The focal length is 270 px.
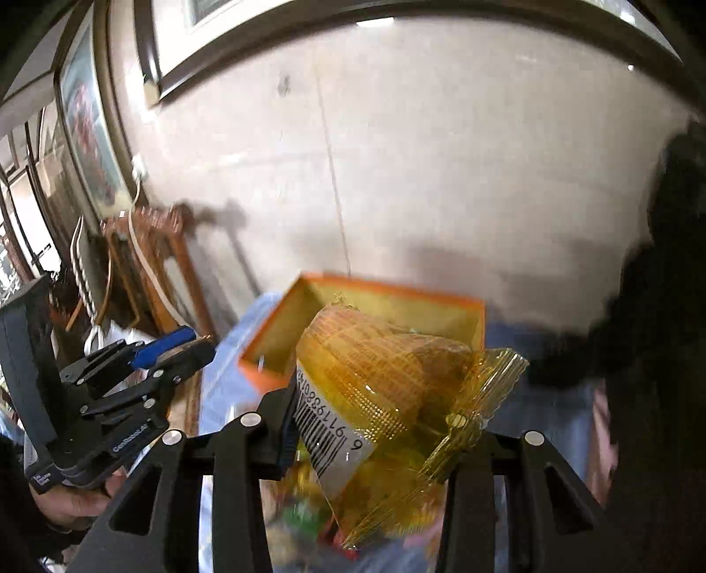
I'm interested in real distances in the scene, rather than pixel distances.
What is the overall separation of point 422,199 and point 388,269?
149mm

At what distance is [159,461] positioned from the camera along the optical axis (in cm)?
5.0

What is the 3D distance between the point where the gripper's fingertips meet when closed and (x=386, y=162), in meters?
0.319

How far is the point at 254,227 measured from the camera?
0.539 m

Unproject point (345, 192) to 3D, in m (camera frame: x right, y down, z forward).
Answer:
(-0.014, -0.168, 0.406)

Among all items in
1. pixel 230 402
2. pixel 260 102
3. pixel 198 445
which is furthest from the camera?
pixel 230 402

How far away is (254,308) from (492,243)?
52.4 cm

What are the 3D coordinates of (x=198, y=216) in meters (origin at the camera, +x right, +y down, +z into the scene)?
(-0.399, -0.214, 0.592)

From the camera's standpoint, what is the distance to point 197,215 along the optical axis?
0.593 m

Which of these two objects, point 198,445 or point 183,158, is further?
point 183,158

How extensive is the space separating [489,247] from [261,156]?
1.334 feet

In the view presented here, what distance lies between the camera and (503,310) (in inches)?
16.90

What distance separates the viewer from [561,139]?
218mm

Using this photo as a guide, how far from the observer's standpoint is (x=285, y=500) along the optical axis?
0.293 m

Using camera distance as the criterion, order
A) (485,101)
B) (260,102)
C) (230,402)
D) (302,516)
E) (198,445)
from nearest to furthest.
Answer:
(198,445), (485,101), (302,516), (260,102), (230,402)

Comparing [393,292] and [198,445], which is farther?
[393,292]

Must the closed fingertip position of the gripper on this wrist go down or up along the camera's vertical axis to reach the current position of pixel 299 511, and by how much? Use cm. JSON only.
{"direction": "down", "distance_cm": 24.3}

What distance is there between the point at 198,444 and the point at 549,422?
1.551 ft

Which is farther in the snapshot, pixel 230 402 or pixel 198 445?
pixel 230 402

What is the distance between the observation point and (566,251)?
30.8 cm

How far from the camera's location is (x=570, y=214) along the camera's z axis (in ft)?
0.891

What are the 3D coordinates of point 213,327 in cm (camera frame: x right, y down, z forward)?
(-33.5, 6.5, 58.7)

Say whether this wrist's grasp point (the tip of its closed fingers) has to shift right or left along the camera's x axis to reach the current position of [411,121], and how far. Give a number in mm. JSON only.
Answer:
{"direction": "right", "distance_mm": 72}

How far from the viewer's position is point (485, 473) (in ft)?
0.170

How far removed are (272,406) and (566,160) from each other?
39.2cm

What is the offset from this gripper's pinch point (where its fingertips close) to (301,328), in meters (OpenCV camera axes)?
(-0.101, 0.017, 0.378)

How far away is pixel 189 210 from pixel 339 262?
30.6 cm
